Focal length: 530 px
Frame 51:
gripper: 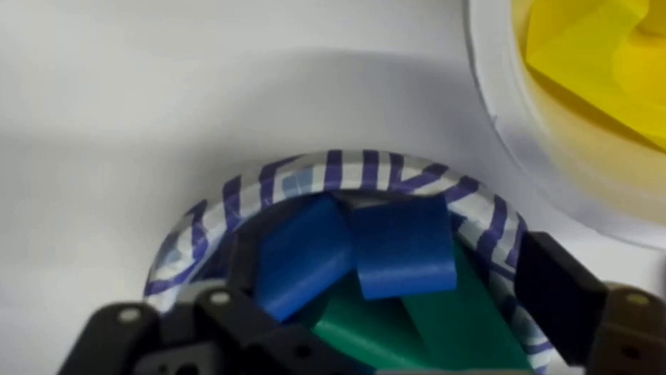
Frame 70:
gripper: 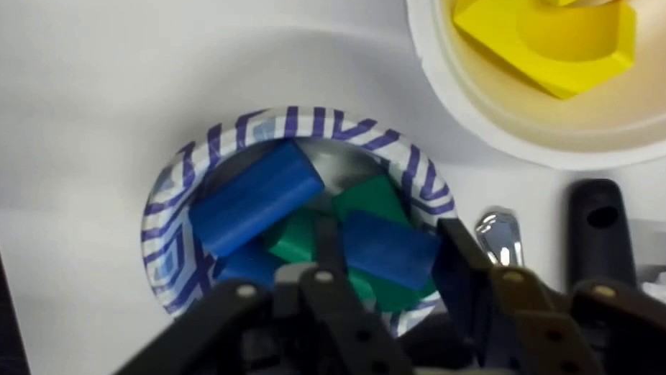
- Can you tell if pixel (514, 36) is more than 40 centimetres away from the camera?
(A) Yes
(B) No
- (B)
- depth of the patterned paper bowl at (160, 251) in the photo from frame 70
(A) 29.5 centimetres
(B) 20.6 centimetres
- (B)
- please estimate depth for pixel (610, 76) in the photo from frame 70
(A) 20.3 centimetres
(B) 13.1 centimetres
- (A)
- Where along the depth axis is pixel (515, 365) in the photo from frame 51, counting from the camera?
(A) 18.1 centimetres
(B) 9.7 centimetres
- (A)
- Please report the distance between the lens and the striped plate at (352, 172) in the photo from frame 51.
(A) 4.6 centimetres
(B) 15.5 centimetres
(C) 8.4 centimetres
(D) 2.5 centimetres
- (B)
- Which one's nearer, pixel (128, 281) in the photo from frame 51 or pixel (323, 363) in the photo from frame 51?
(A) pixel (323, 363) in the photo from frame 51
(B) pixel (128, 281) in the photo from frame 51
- (A)
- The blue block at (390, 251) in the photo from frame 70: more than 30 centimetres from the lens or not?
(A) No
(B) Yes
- (A)
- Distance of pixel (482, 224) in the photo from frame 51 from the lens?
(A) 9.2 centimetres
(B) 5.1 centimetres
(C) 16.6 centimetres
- (C)
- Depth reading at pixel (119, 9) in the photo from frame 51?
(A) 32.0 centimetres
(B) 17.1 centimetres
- (B)
